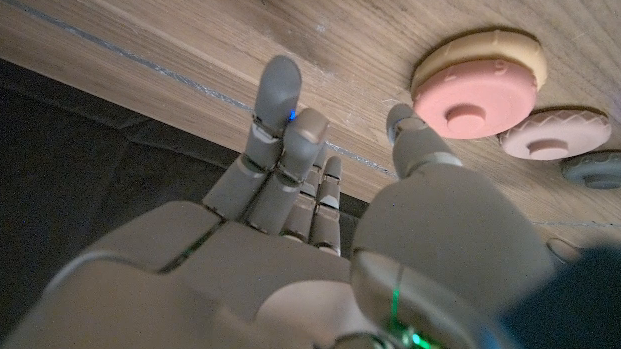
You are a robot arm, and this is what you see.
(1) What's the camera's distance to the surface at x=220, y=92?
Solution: About 0.337 meters
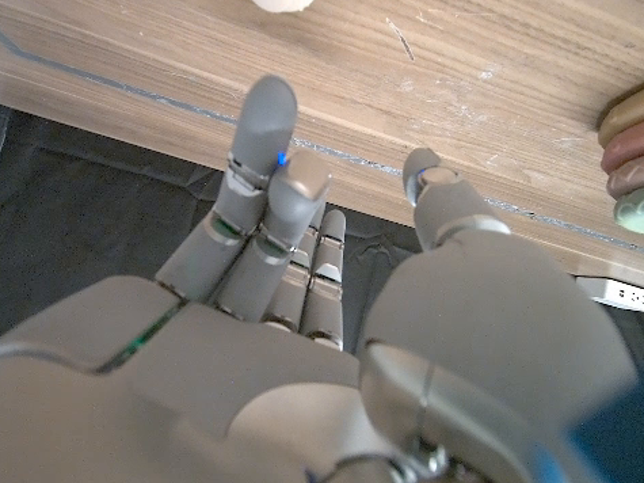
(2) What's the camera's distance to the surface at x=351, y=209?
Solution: About 0.658 meters
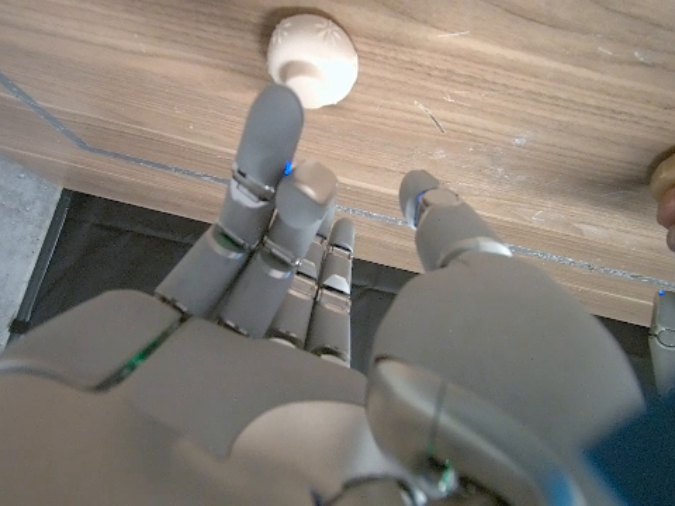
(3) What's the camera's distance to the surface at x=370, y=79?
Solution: About 0.196 meters
